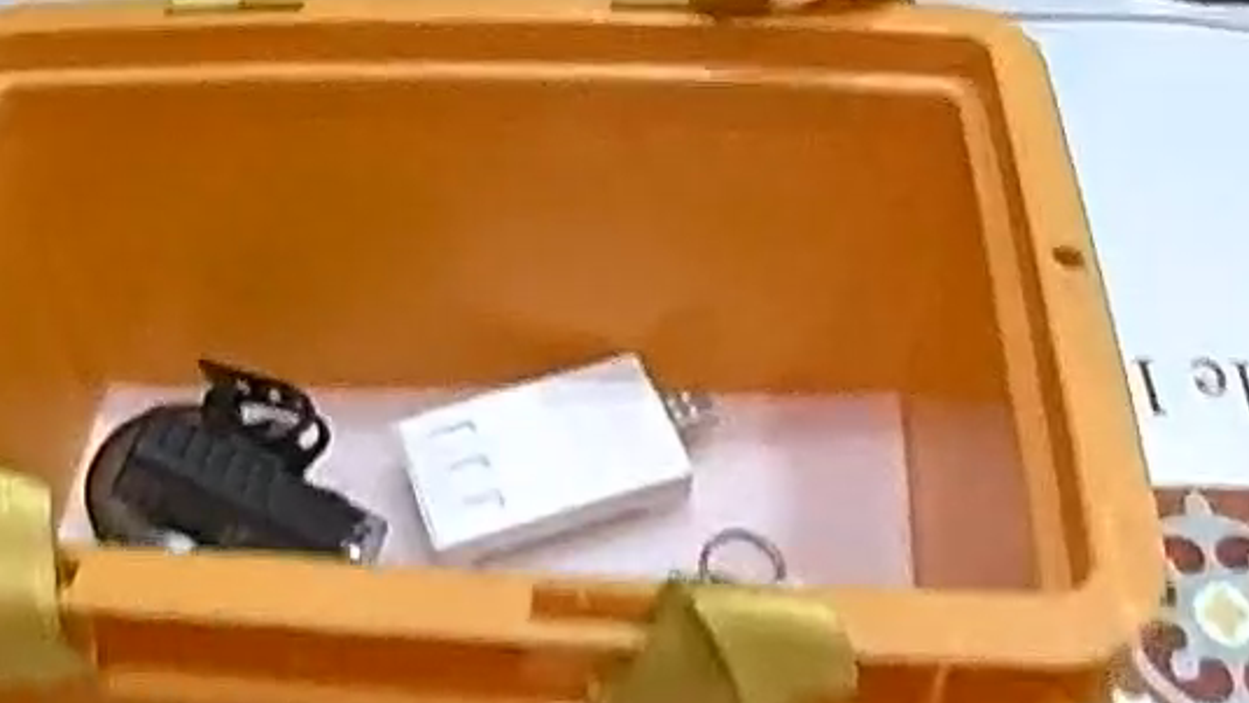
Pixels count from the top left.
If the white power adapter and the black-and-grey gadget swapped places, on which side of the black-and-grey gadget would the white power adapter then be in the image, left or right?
Left
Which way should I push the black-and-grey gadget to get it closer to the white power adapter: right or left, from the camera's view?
Right
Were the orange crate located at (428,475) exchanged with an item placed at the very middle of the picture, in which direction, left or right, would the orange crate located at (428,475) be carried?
Right
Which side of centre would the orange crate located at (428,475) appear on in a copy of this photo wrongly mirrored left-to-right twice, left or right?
Left
